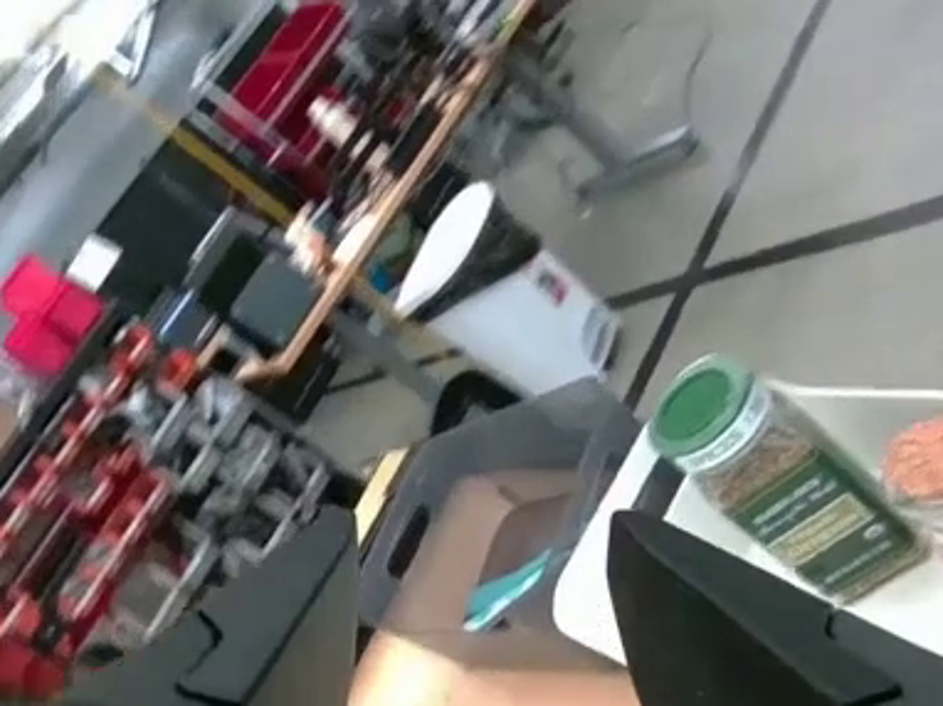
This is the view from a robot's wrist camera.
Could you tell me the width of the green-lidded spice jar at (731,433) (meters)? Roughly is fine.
0.04

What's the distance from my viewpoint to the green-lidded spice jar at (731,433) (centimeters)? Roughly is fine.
27

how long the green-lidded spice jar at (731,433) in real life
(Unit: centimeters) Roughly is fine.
11

